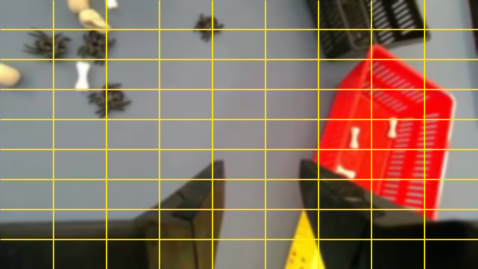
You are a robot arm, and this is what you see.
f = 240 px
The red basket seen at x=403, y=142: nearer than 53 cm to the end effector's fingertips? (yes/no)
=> Yes
